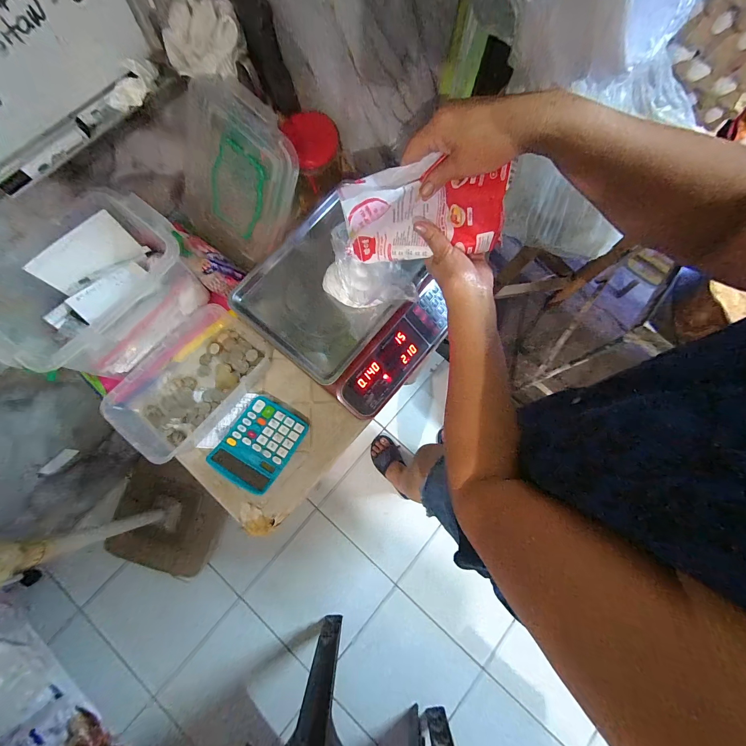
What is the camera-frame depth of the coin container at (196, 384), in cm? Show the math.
Opposite edges: (128, 442), (250, 328)
True span across the view ≈ 30.7 cm
Span in the image = √((250 - 128)² + (442 - 328)²) = 167 px
Focal length ≈ 320 px
Depth = focal length × true span / span in the image = 320 × 30.7 / 167 = 58.8 cm
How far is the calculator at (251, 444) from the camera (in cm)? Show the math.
Opposite edges: (287, 408), (231, 483)
True span across the view ≈ 16.9 cm
Span in the image = √((287 - 231)² + (483 - 408)²) = 94 px
Depth = focal length × true span / span in the image = 320 × 16.9 / 94 = 57.5 cm
